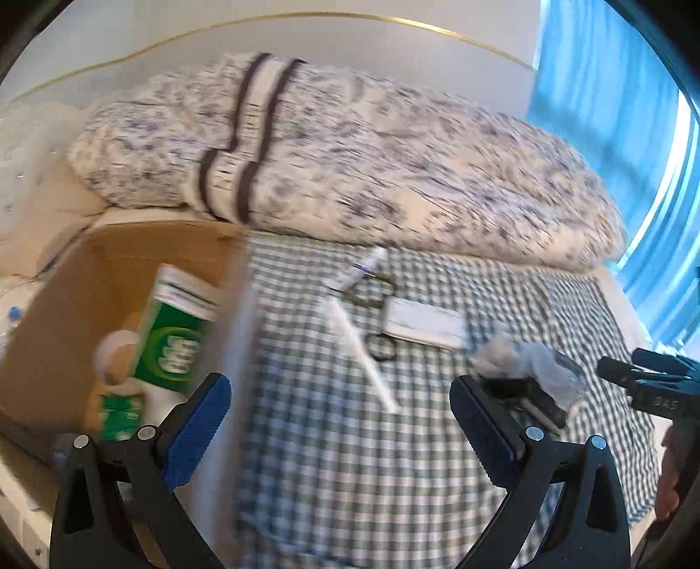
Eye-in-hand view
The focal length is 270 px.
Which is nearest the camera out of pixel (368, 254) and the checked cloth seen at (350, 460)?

the checked cloth seen at (350, 460)

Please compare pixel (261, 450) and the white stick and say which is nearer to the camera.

pixel (261, 450)

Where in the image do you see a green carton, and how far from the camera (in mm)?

(175, 333), 191 millimetres

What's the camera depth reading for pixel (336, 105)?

550 millimetres

